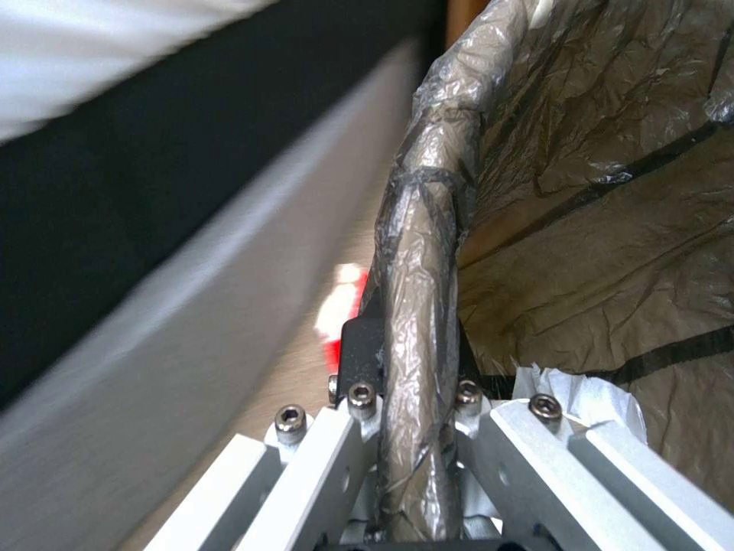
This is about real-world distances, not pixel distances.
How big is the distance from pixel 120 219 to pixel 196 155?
0.101m

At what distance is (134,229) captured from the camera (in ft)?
1.208

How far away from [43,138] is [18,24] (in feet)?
0.194

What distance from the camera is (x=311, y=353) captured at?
0.579 metres

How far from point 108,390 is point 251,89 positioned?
0.299 m

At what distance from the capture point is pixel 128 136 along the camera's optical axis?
0.344 metres

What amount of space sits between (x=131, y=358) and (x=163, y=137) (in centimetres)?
17.4

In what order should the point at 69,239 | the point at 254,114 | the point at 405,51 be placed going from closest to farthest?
the point at 69,239 < the point at 254,114 < the point at 405,51

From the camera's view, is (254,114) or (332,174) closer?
(254,114)

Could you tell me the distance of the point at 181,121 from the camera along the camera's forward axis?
1.292ft

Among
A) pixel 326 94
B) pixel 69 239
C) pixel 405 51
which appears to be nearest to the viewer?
pixel 69 239

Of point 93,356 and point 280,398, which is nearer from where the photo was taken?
point 93,356

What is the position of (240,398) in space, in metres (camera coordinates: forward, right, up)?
(0.537, -0.181, -0.129)

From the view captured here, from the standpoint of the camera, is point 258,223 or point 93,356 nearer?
point 93,356

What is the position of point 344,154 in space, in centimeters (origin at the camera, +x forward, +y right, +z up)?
(64.1, -3.7, 16.0)

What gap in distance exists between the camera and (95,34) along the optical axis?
300 millimetres

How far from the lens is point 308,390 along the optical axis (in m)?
0.543

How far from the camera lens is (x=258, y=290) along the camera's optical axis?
522 millimetres

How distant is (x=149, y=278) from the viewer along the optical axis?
404mm

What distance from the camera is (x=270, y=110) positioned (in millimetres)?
497

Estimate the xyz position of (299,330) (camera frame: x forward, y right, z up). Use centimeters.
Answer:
(60.5, -10.7, -6.3)

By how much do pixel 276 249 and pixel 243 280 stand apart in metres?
0.062

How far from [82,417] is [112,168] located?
177 mm
